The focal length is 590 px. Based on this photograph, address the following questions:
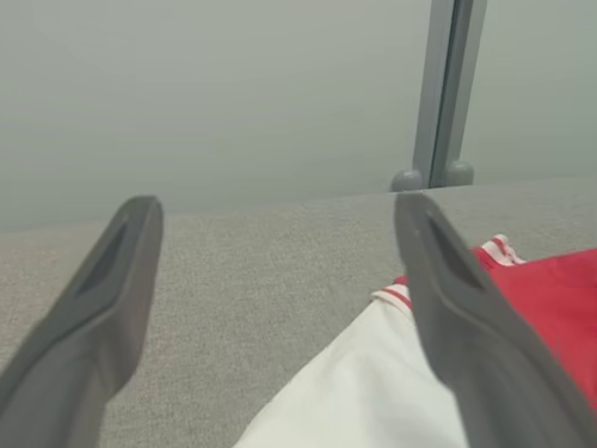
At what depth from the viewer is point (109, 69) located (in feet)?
1.96

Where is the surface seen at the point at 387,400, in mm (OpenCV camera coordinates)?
(36, 72, 248)

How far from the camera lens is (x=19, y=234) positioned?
401 millimetres

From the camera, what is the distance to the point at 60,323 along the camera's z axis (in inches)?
3.04

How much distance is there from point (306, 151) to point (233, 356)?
0.45 meters

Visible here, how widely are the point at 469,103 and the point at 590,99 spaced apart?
0.564 feet

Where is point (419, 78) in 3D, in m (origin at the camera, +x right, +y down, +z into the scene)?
(0.147, -0.177, 0.699)

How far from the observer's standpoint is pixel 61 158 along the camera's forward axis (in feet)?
2.08

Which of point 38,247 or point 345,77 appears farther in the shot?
point 345,77

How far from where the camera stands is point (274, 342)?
0.962 ft

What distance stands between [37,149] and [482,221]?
469 mm

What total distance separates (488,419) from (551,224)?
1.189 ft

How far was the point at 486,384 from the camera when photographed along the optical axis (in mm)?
73

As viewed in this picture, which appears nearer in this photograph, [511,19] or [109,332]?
[109,332]

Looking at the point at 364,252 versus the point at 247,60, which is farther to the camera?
the point at 247,60

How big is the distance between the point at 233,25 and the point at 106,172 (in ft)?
0.72

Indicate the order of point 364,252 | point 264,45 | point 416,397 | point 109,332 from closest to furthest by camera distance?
point 109,332
point 416,397
point 364,252
point 264,45

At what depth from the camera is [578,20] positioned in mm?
706

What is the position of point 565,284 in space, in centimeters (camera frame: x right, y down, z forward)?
(13.7, 3.1, 30.7)

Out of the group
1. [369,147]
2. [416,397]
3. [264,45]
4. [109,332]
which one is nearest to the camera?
[109,332]

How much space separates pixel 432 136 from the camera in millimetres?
750

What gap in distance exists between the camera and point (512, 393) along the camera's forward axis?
0.229 feet

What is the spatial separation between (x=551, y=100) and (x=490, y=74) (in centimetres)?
10.1
